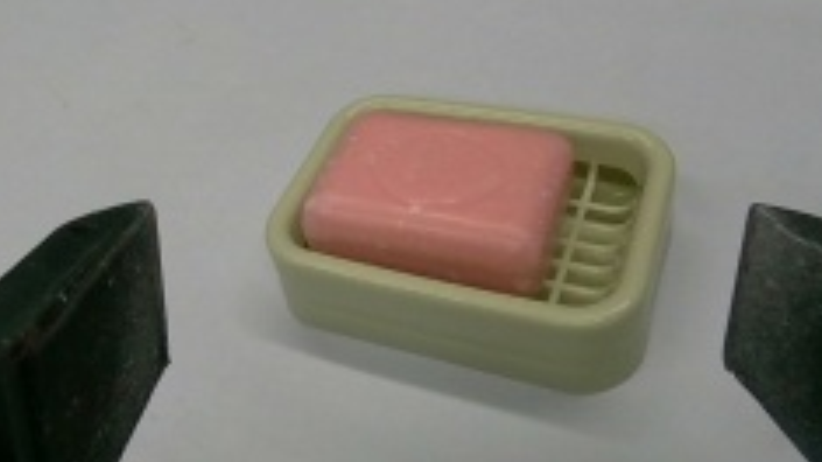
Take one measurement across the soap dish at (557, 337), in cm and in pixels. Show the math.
True size ≈ 12.0 cm
Edges: (289, 192), (658, 271)
Size in the image = sqrt((658 - 289)^2 + (271 - 192)^2) = 377 px
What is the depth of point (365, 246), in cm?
23.3
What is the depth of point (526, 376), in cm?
22.8
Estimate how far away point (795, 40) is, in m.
0.31
